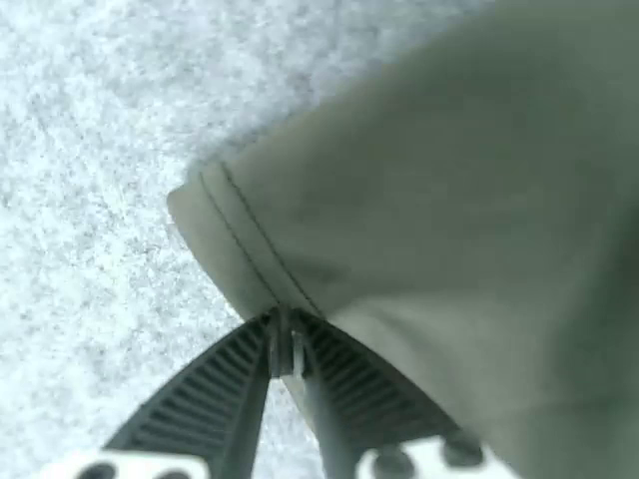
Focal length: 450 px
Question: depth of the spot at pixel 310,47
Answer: 5.5 inches

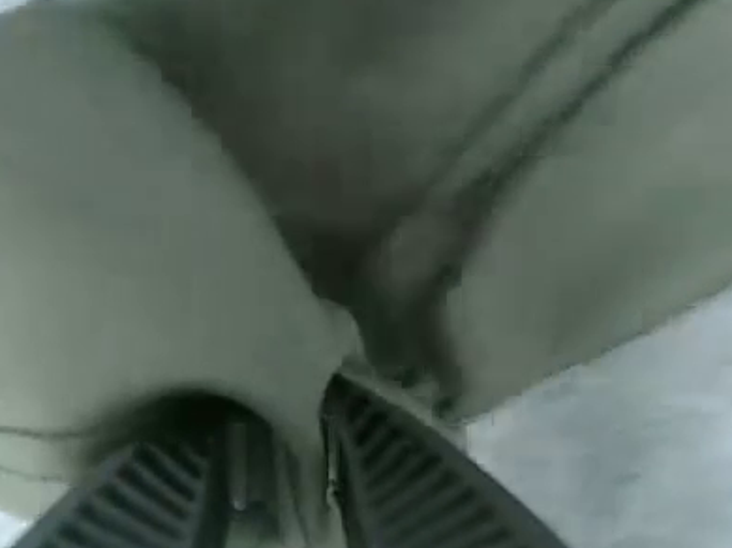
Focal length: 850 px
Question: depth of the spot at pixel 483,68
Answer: 6.4 inches

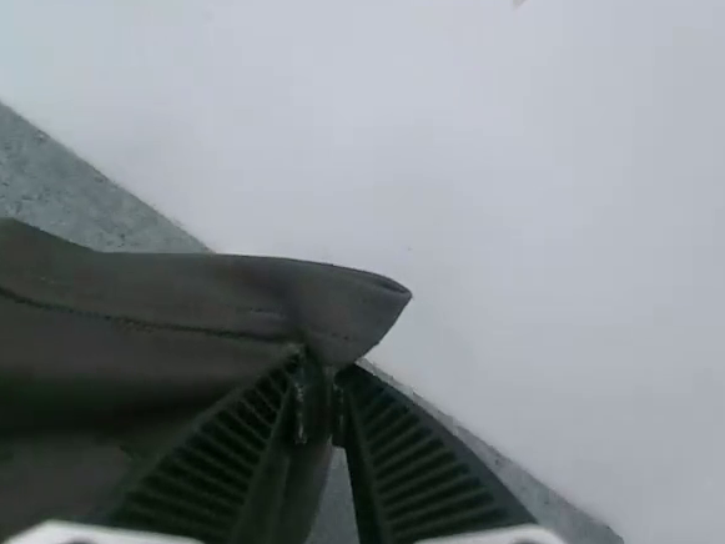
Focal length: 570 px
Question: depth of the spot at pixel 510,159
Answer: 16.6 inches

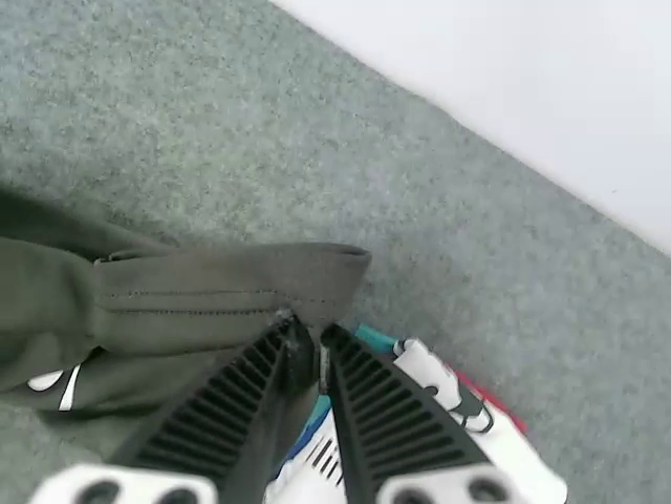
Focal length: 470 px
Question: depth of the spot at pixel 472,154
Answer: 18.7 inches

